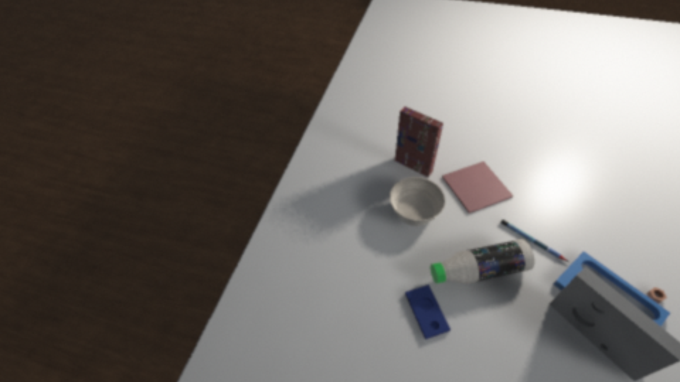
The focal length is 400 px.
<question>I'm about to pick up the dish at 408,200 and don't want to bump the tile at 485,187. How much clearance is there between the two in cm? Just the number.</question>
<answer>4.5</answer>
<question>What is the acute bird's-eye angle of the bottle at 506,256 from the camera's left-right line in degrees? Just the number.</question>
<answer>12</answer>
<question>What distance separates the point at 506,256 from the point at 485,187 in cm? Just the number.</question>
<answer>17.0</answer>
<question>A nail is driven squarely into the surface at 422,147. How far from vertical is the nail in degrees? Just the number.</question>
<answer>90</answer>
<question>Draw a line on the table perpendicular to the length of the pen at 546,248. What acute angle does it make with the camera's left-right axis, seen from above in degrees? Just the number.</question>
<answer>44</answer>
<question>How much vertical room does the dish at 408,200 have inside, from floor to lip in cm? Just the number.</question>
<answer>3.1</answer>
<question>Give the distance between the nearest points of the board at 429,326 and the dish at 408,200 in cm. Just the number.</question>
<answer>10.0</answer>
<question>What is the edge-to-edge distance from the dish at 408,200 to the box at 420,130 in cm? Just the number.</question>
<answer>3.6</answer>
